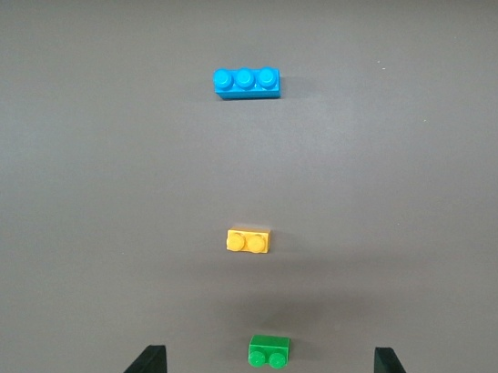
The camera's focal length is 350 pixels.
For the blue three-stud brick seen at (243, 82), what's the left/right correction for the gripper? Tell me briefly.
For the blue three-stud brick seen at (243, 82): 63 millimeters left.

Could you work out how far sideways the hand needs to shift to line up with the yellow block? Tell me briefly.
Looks like 69 millimeters left.

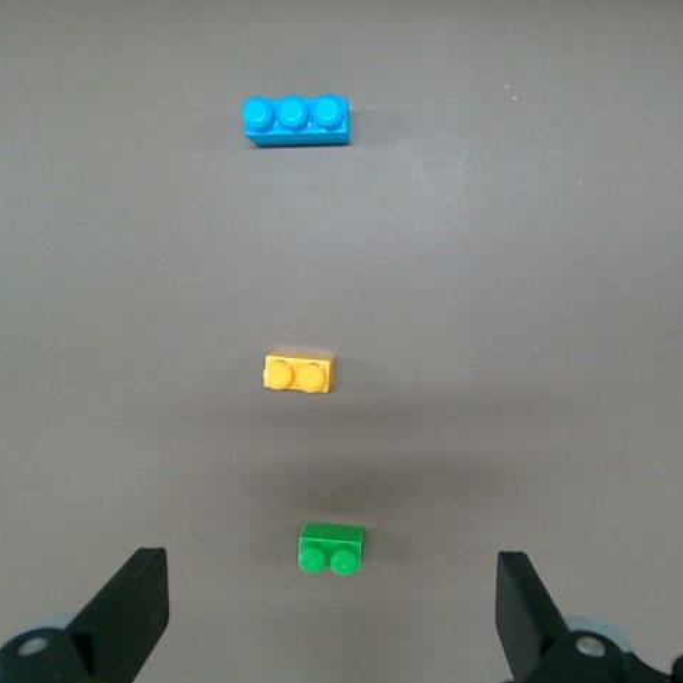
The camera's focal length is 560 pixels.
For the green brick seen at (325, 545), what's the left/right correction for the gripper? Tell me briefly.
For the green brick seen at (325, 545): 35 millimeters left.

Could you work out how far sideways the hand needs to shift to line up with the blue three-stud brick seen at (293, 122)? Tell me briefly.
Looks like 59 millimeters left.

